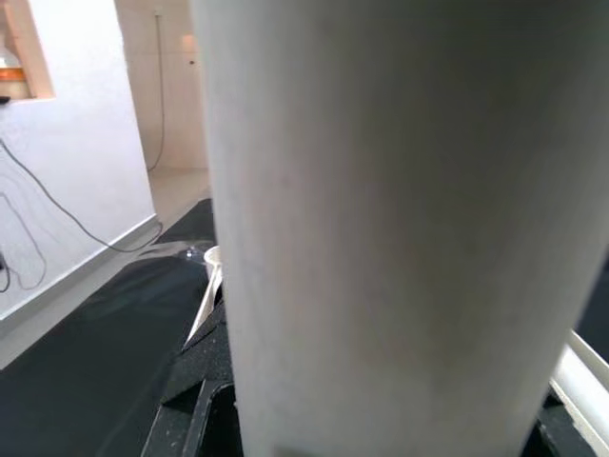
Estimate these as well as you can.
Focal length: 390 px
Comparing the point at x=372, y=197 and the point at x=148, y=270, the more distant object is the point at x=148, y=270.
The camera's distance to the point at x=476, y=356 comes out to 5.2 cm.
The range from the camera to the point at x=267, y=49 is 4.4 cm.
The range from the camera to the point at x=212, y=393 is 6.3 cm.
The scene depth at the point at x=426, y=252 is 4.7 cm.
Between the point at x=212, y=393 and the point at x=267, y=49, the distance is 5.3 cm.
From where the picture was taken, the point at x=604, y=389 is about 27.4 cm away.
